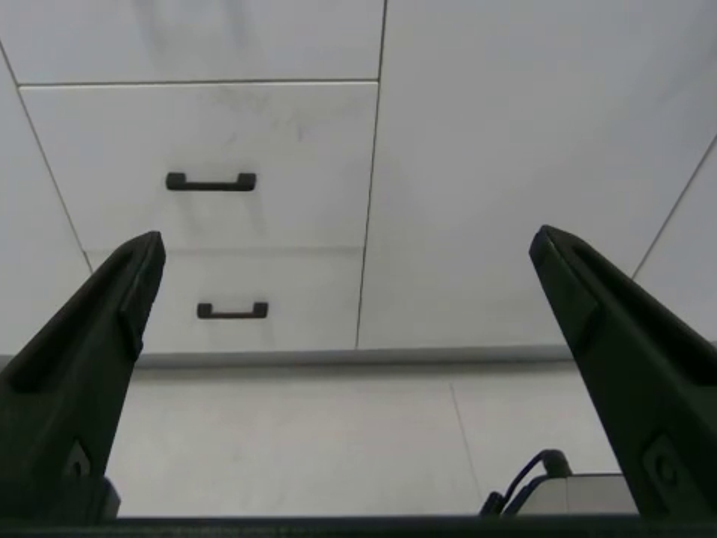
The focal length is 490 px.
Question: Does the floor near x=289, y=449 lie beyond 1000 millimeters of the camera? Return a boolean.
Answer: false

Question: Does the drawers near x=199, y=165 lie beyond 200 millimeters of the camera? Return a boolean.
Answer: true

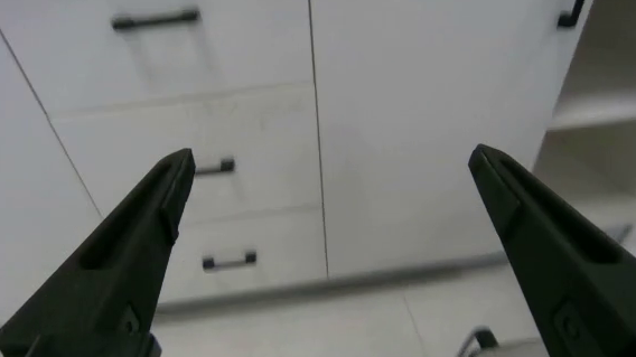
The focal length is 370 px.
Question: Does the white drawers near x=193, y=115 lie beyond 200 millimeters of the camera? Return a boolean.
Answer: true

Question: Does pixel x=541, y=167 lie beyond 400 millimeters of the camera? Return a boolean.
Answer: true

